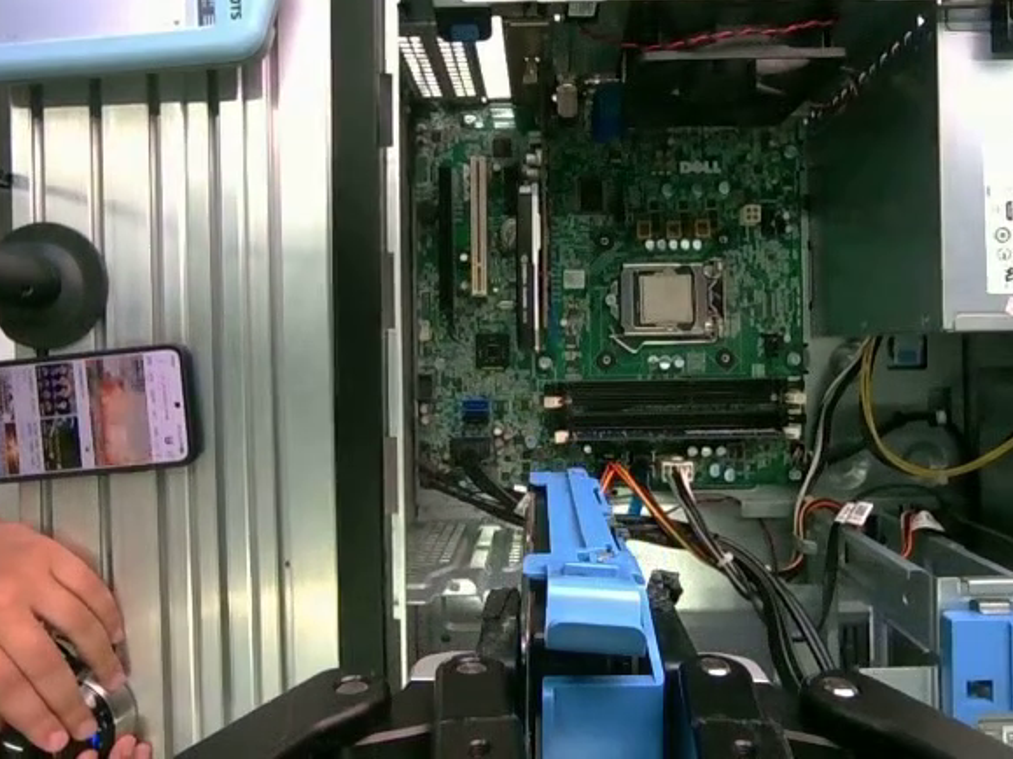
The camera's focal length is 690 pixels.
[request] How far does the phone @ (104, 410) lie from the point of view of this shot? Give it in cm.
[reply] 44.3 centimetres
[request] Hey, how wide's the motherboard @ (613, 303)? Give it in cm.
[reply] 24.4 centimetres
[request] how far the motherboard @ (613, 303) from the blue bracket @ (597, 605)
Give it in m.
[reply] 0.318 metres
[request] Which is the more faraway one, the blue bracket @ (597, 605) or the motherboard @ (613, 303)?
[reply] the motherboard
